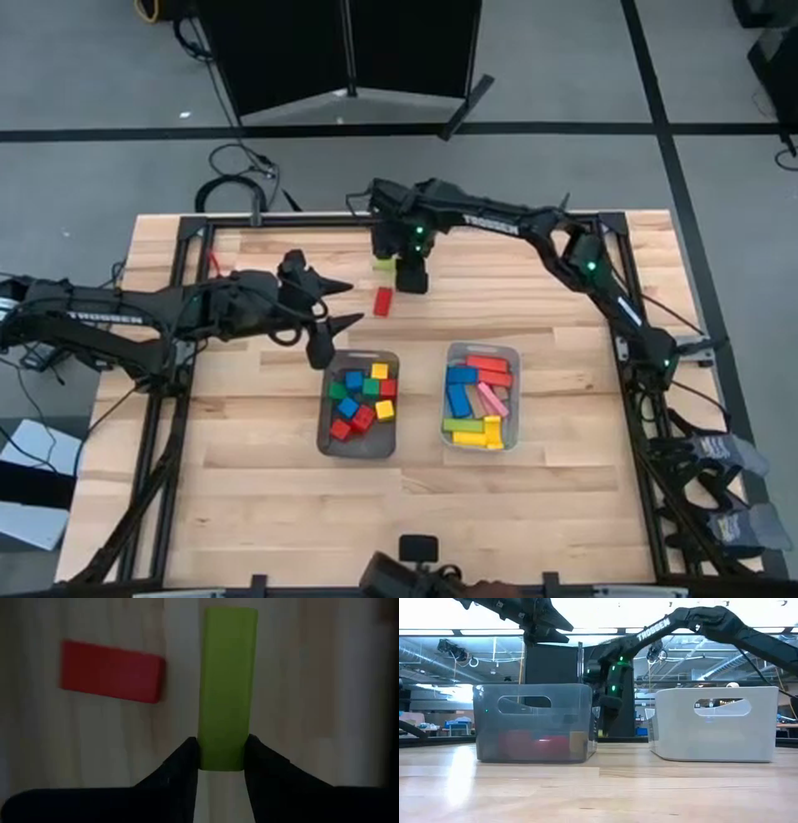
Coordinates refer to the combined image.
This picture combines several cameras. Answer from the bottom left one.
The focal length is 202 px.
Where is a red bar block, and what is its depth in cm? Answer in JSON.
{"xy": [112, 679], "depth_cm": 12.2}
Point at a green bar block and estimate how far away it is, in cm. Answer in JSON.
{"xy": [226, 685], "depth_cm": 9.2}
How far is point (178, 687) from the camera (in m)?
0.135
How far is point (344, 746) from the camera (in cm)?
14.0
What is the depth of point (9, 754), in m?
0.140
